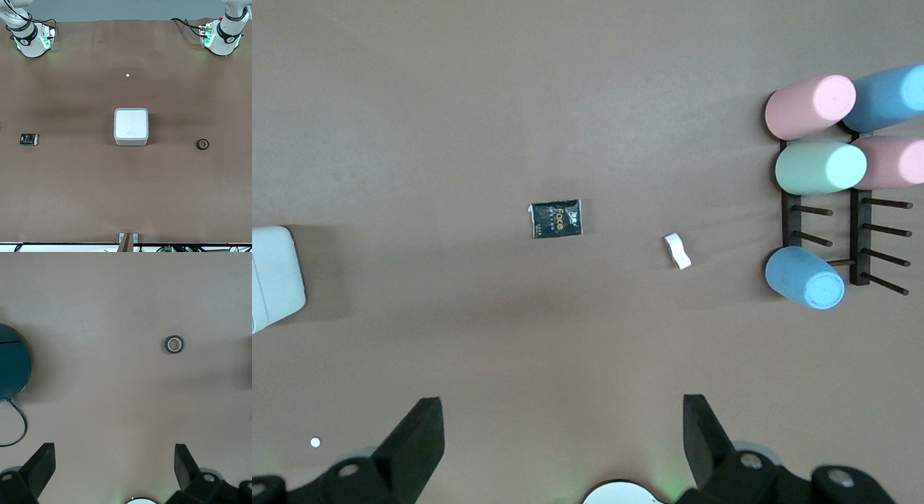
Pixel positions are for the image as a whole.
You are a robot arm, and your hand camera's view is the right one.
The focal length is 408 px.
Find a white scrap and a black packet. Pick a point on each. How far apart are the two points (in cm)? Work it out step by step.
White scrap: at (677, 251), depth: about 61.7 cm
Black packet: at (558, 220), depth: about 62.7 cm
Gap across the image: about 18.9 cm
Depth gap = 62.7 - 61.7 = 1.0 cm
Straight-line distance = sqrt(gap across the image^2 + depth gap^2) = sqrt(18.9^2 + 1.0^2) = 18.9 cm
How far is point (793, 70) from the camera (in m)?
0.58
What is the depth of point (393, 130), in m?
0.61
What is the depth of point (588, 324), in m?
0.66
